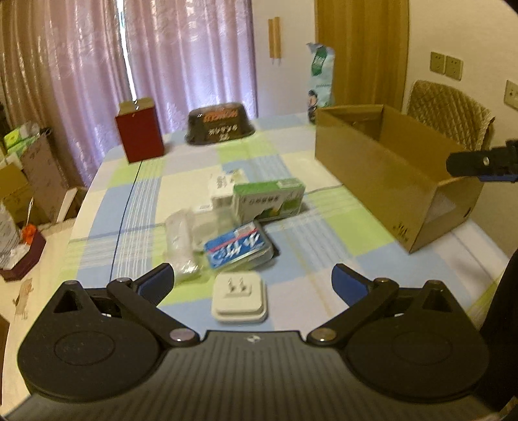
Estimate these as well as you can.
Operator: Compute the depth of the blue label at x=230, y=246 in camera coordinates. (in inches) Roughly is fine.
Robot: 12in
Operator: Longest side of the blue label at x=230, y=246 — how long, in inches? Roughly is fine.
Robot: 3in
